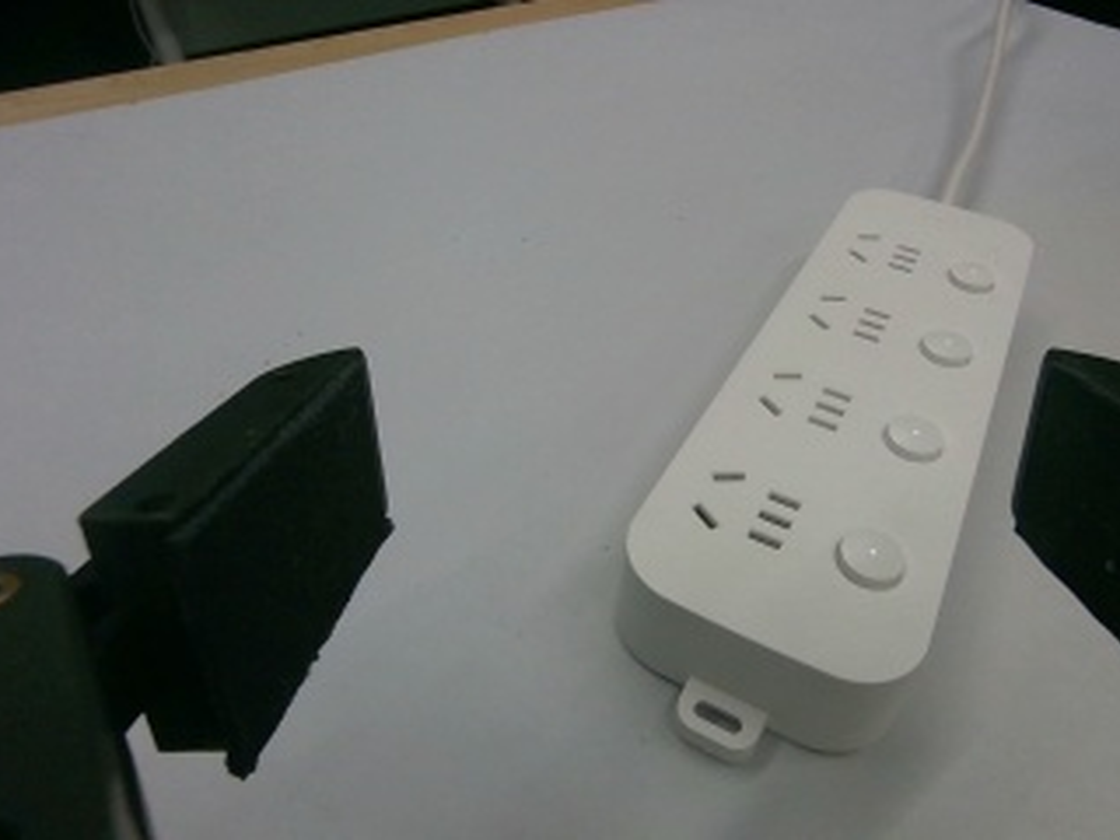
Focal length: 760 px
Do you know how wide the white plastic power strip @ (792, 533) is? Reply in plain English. Roughly 2.6 inches.
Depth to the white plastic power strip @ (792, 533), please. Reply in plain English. Approximately 6.8 inches.
